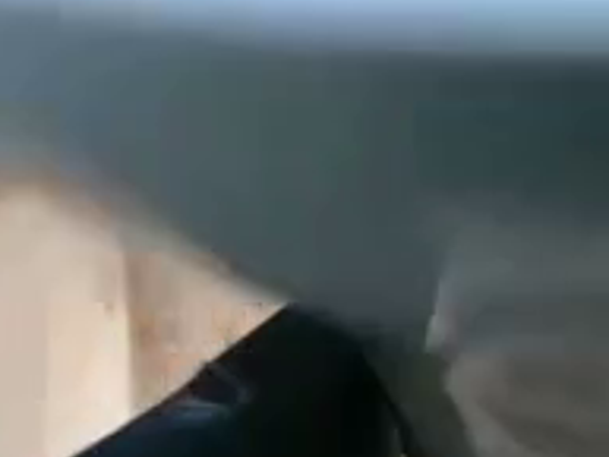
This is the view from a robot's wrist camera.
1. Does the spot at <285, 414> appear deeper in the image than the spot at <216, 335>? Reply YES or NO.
NO
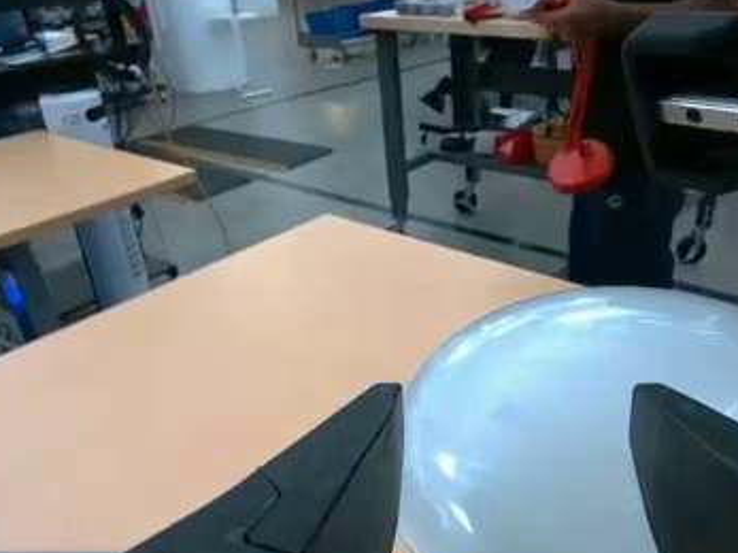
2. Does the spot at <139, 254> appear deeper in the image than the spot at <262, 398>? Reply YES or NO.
YES
